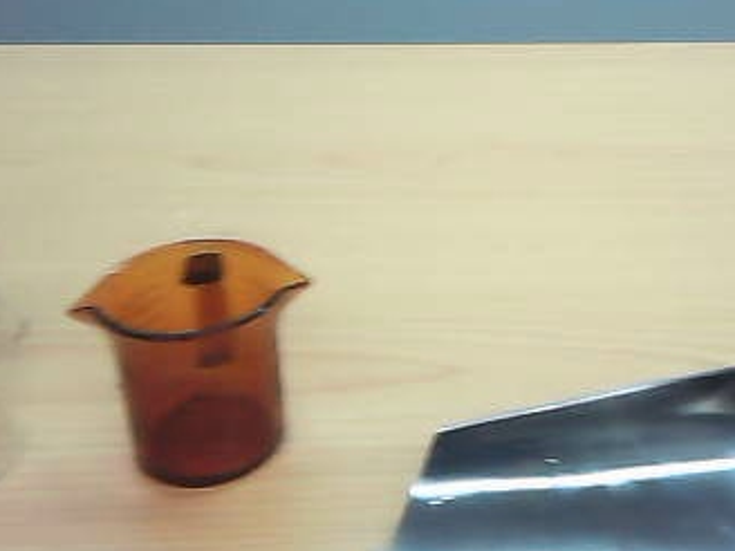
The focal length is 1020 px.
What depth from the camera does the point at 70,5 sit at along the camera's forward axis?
186.3 centimetres

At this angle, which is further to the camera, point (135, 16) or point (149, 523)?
point (135, 16)

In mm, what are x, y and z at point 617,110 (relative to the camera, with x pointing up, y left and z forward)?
(99, -150, 597)

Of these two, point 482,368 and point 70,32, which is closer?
point 482,368

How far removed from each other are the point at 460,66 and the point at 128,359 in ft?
1.335

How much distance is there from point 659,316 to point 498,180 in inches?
5.55

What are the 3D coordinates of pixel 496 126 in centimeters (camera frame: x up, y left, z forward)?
(8.6, -7.4, 58.3)

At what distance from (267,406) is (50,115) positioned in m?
0.348

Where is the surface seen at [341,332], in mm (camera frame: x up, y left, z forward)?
(-23, 10, 414)

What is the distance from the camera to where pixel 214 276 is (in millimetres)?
354

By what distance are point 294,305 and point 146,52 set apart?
0.345 meters

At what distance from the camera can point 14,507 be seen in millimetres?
343

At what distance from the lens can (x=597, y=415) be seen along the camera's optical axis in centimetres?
31.4

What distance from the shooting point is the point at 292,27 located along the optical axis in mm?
1883

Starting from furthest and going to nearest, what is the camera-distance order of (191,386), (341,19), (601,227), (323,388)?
(341,19), (601,227), (323,388), (191,386)

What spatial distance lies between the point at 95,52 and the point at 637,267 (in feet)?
1.418

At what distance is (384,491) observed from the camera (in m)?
0.335

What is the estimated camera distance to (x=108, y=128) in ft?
1.973

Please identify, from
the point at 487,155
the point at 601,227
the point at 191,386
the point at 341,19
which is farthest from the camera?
the point at 341,19

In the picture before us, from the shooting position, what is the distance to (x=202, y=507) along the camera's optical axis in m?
0.336

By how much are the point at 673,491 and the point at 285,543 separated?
117 millimetres

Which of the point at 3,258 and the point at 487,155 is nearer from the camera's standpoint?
the point at 3,258

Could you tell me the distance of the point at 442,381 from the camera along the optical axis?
383mm
